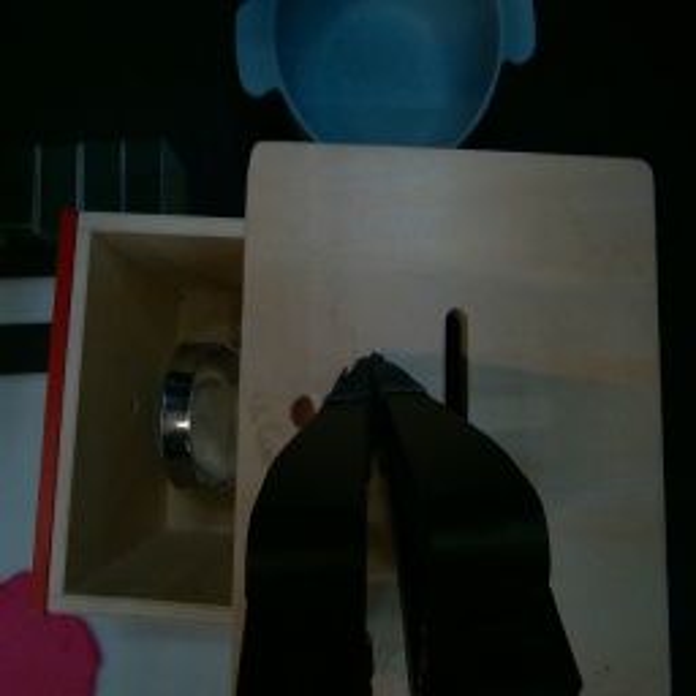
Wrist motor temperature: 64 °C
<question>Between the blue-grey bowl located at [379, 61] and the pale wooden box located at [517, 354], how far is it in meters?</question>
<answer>About 0.186 m, straight-line.</answer>
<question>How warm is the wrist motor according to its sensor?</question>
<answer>64 °C.</answer>
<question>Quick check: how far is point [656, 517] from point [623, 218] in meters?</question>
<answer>That's roughly 0.068 m.</answer>
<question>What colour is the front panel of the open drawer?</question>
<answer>Red.</answer>
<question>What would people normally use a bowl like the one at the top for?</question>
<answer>It is normally used for holding or serving food.</answer>
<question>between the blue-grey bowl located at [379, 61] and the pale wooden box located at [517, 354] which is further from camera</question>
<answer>It's the blue-grey bowl.</answer>
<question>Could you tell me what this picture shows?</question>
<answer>A dark two-fingered gripper is over a pale wooden box with an open drawer holding a shiny metal ring-shaped object, with a bowl and other items nearby.</answer>
